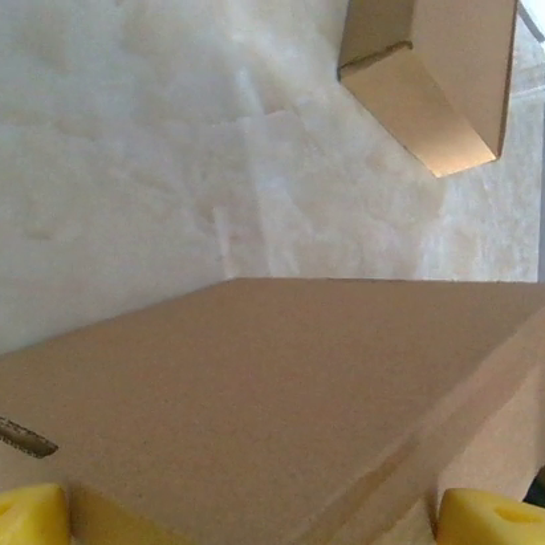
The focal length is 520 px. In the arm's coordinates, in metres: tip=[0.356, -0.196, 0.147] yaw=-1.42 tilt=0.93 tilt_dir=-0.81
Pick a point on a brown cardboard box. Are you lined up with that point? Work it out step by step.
Brown cardboard box: pixel (238, 431)
Where the gripper would land if lowered vertically: (252, 513)
Offset right in the image ≈ 0.005 m (as if seen from straight overhead; perspective puts the point's pixel left of the landing spot)
Offset up in the image ≈ 0.013 m
Image right, in the arm's axes = (cos(yaw), sin(yaw)) = (cos(-1.42), sin(-1.42)) = (0.150, -0.989)
Image up, in the arm's axes = (-sin(yaw), cos(yaw)) = (0.989, 0.150)
Move = offset right * image right + offset up * image up = 0.005 * (0.150, -0.989) + 0.013 * (0.989, 0.150) = (0.014, -0.003) m
Target = tip + move = (0.356, -0.196) + (0.014, -0.003) = (0.370, -0.199) m
Length of the move = sqrt(0.014^2 + (-0.003)^2) = 0.014 m
Lined up (within 0.02 m)? 0.014 < 0.02, so yes
